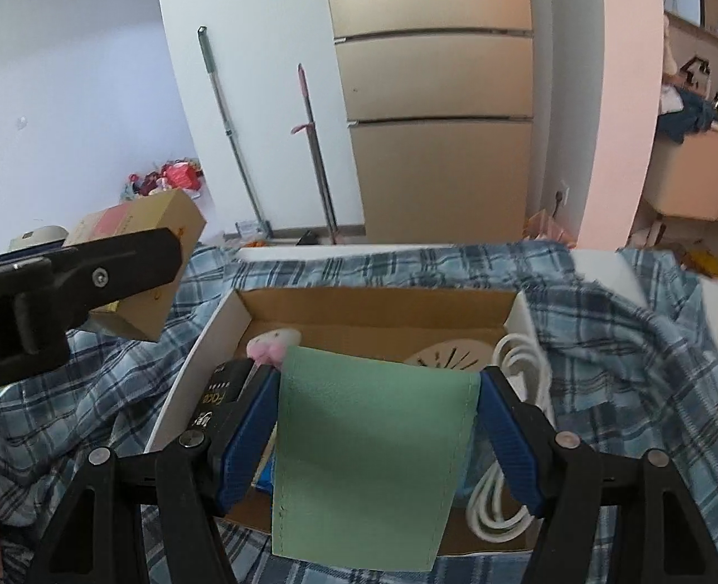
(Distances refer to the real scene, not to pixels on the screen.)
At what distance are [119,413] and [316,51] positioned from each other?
4.655 feet

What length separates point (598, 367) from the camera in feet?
0.693

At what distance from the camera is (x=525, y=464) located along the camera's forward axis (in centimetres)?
6.8

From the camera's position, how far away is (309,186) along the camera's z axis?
1.599 meters

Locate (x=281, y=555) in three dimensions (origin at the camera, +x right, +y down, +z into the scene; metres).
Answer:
(-0.034, 0.111, 0.110)

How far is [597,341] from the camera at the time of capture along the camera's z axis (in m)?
0.222

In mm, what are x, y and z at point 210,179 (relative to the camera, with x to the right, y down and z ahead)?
(-794, -588, 1636)

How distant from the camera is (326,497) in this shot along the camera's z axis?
0.111 m

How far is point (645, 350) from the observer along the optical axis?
0.601ft

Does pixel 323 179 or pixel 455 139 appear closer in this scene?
pixel 455 139

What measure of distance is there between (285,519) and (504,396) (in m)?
0.095

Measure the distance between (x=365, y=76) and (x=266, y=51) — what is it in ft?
2.361

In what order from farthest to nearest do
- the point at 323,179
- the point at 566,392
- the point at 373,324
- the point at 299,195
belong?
the point at 299,195 → the point at 323,179 → the point at 373,324 → the point at 566,392

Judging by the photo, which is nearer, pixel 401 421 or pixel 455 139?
pixel 401 421

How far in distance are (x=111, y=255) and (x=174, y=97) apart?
11.703 ft

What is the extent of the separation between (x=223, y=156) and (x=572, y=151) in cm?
157.2

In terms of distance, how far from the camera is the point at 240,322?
0.292m

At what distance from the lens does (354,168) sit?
149.2cm

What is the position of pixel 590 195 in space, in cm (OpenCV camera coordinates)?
(78.5, -32.5, 94.2)

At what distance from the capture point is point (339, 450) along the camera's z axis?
0.111m

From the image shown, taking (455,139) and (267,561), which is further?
(455,139)

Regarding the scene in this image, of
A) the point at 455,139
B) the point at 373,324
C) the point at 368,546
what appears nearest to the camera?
the point at 368,546

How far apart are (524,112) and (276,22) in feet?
3.472
